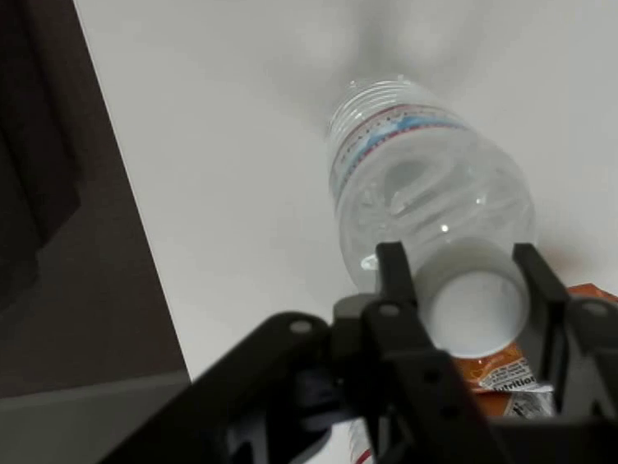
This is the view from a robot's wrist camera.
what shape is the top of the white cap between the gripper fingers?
round
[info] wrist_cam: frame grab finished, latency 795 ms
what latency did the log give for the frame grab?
795 ms
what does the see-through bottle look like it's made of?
clear plastic
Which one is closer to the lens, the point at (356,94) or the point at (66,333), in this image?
The point at (356,94).
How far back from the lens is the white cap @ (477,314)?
141 millimetres.
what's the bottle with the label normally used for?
holding water or another drink
